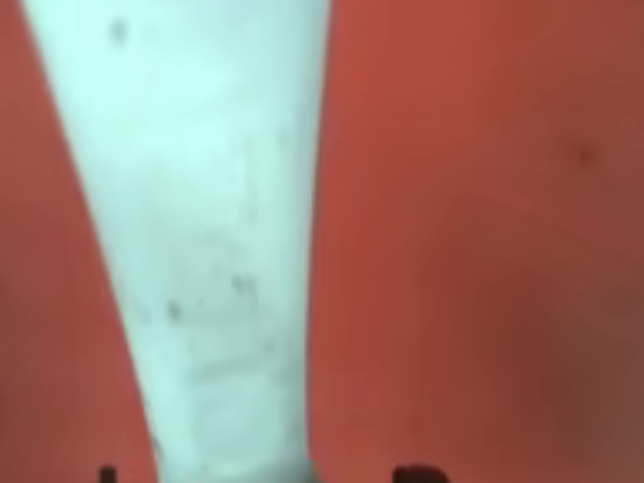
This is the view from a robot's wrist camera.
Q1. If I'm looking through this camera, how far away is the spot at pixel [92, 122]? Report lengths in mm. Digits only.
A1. 70

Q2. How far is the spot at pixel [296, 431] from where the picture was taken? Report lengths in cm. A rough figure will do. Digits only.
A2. 9

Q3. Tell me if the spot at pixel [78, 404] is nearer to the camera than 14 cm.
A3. No.

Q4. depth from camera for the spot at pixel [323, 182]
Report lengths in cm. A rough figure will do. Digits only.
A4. 20

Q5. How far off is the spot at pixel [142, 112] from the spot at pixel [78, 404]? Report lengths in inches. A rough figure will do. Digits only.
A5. 6

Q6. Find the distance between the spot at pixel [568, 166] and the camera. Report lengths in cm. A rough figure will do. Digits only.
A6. 21

